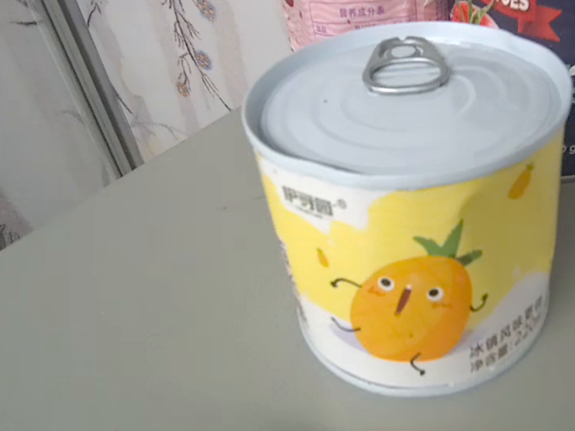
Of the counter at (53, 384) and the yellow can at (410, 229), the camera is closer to the yellow can.
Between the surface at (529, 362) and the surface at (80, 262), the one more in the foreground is the surface at (529, 362).
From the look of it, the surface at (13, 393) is 16.4 cm from the camera.
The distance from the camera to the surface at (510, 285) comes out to 11.4 cm.
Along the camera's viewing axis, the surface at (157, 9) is 67.0 cm out.
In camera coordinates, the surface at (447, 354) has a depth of 11.9 cm.
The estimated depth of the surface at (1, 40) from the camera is 73.4 cm.
